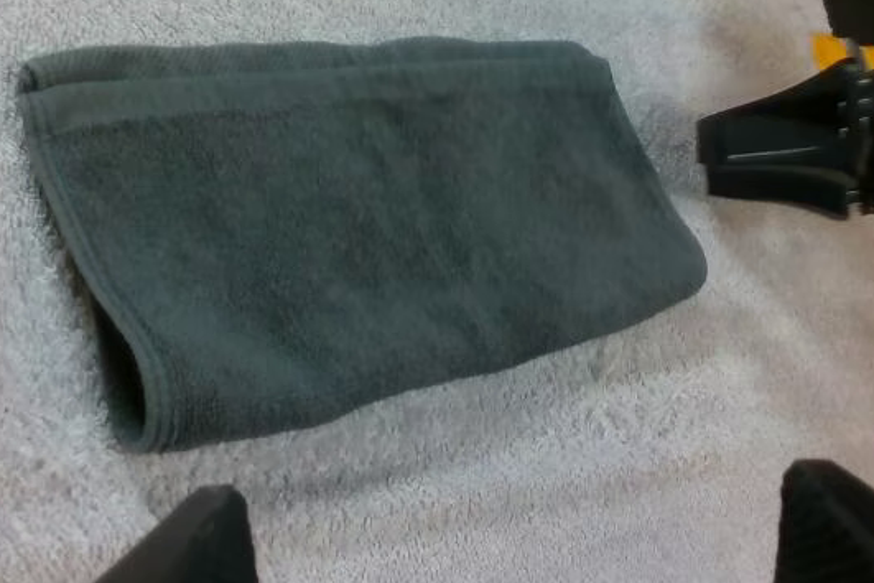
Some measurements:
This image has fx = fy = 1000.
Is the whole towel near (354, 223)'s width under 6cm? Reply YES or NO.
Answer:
NO
